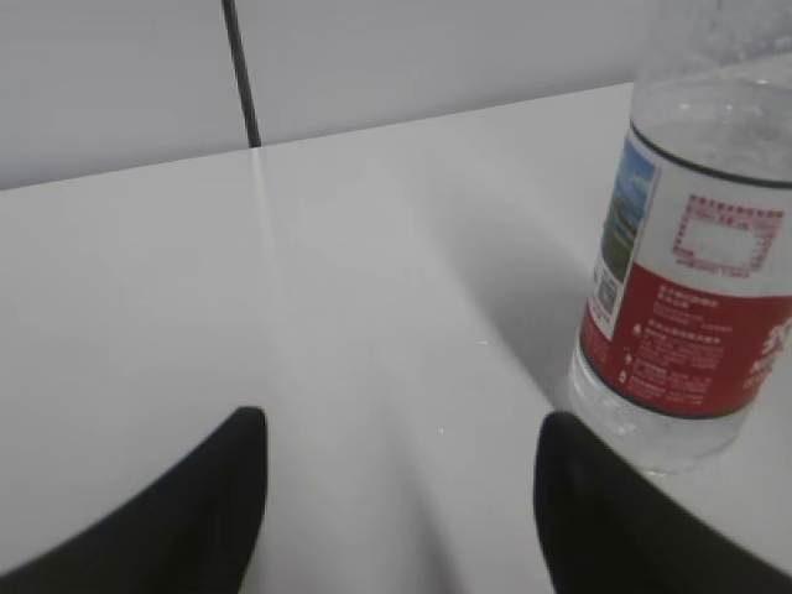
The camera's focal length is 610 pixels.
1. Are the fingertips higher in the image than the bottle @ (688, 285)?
no
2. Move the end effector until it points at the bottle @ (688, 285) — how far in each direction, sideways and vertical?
right by 7.7 cm, up by 1.1 cm
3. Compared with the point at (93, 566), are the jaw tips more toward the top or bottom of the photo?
top
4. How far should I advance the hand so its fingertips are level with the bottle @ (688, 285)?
5.4 cm
